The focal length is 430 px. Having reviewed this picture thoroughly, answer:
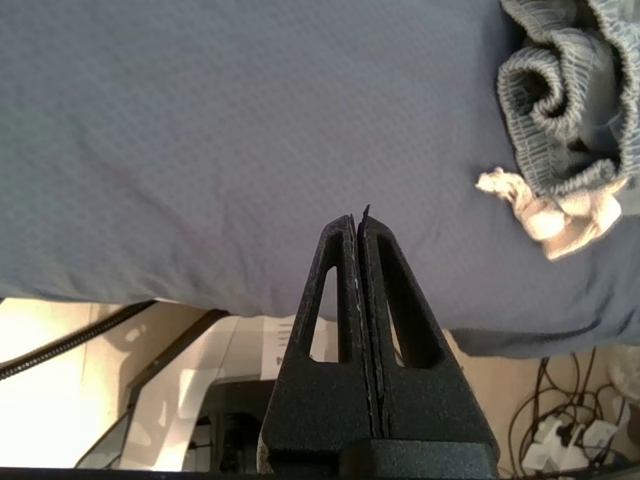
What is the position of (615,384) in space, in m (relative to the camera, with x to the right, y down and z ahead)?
(0.891, 0.436, 1.307)

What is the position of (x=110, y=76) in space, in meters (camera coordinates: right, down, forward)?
(-0.120, -0.094, 0.248)

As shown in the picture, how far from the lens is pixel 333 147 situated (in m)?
0.313

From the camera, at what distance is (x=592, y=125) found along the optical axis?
337mm

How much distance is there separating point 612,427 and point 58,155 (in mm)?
1544

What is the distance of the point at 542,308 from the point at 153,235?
1.199ft

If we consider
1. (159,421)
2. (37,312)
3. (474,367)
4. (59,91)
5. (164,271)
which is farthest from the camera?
(474,367)

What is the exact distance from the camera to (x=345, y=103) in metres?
0.315

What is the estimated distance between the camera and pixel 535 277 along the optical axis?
15.95 inches

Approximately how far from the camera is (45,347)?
2.463 feet

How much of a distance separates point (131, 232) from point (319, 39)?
0.184 meters

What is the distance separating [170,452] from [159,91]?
0.532 meters

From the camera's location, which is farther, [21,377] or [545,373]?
[545,373]

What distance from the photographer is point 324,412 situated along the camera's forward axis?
0.244 ft

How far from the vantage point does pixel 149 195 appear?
26.8cm

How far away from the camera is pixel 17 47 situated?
0.230 m

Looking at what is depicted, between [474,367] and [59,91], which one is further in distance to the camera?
[474,367]

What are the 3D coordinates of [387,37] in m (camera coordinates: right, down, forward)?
(0.051, -0.153, 0.330)

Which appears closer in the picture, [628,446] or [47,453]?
[47,453]

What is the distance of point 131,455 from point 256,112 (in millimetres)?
532

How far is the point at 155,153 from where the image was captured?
26.2 cm

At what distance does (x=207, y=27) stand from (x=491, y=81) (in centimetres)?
23.1

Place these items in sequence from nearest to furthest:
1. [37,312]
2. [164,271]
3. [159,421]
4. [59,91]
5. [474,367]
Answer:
[59,91] < [164,271] < [159,421] < [37,312] < [474,367]
